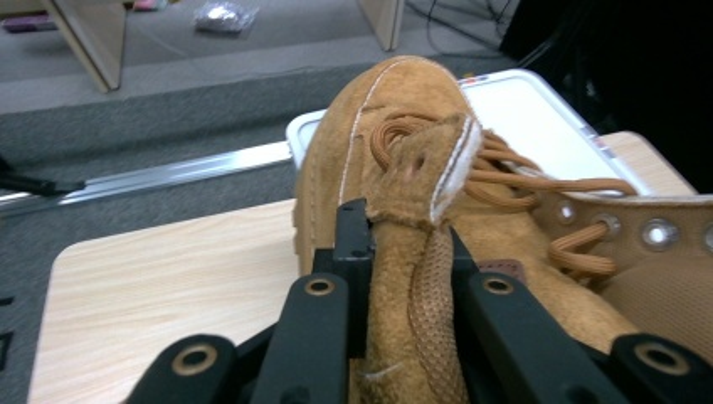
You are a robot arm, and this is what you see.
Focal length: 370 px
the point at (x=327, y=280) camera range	7.4 cm
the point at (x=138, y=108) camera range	147.0 cm
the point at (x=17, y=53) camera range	165.9 cm
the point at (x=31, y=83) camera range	154.2 cm
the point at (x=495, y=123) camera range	31.3 cm
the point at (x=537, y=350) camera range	5.4 cm
